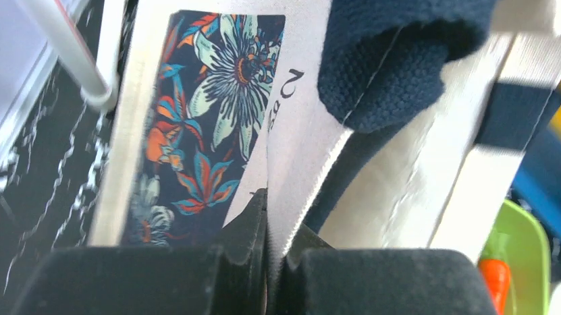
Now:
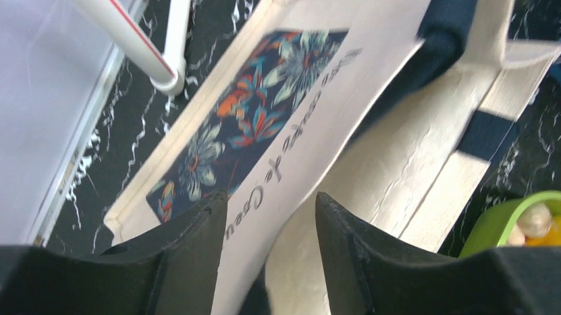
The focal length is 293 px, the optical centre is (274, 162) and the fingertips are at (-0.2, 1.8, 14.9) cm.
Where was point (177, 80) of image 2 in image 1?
[111, 94]
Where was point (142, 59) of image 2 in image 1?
[77, 63]
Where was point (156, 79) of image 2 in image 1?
[89, 90]
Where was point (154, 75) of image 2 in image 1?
[86, 85]
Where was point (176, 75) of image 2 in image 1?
[109, 89]
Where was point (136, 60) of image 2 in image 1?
[70, 66]
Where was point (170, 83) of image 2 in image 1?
[103, 96]
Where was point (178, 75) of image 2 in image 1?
[112, 88]
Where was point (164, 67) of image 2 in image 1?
[97, 78]
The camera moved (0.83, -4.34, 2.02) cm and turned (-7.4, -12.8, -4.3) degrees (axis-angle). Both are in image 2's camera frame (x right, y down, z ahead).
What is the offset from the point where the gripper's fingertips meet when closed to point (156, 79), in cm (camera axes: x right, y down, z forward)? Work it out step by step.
Same point in image 1: (89, 90)
Lens distortion: small
With the camera's turn undone = (89, 90) rotated by (7.4, 12.8, 4.3) degrees = (172, 47)
Parallax in y = 47 - 79 = -32 px
Pixels from centre = 47 - 162 = -115 px
Depth = (focal length × move down - pixels from centre × move ahead) / parallax = (293 × (-4.34) - (-115) × 2.02) / (-32) = (-1271.62 - (-232.3)) / (-32) = -1039.32 / (-32) = 32.5 cm
Right of the camera = (x - centre x) × depth / focal length = (156 - 274) × 32.5 / 293 = -13.1 cm
Down from the camera = (y - centre y) × depth / focal length = (79 - 162) × 32.5 / 293 = -9.2 cm
From the fingertips = (right, down, depth) - fingertips = (-13.1, -9.2, 32.5) - (-0.2, 1.8, 14.9) = (-12.9, -11.0, 17.6) cm
If I closed now, would that point be between the fingertips? no
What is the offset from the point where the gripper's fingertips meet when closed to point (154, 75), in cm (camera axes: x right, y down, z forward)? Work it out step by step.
Same point in image 1: (86, 85)
Lens distortion: small
With the camera's turn undone = (86, 85) rotated by (7.4, 12.8, 4.3) degrees = (169, 43)
Parallax in y = 43 - 75 = -32 px
Pixels from centre = 43 - 162 = -119 px
Depth = (focal length × move down - pixels from centre × move ahead) / parallax = (293 × (-4.34) - (-119) × 2.02) / (-32) = (-1271.62 - (-240.38)) / (-32) = -1031.24 / (-32) = 32.2 cm
Right of the camera = (x - centre x) × depth / focal length = (154 - 274) × 32.2 / 293 = -13.2 cm
Down from the camera = (y - centre y) × depth / focal length = (75 - 162) × 32.2 / 293 = -9.6 cm
From the fingertips = (right, down, depth) - fingertips = (-13.2, -9.6, 32.2) - (-0.2, 1.8, 14.9) = (-13.0, -11.4, 17.3) cm
If I closed now, would that point be between the fingertips? no
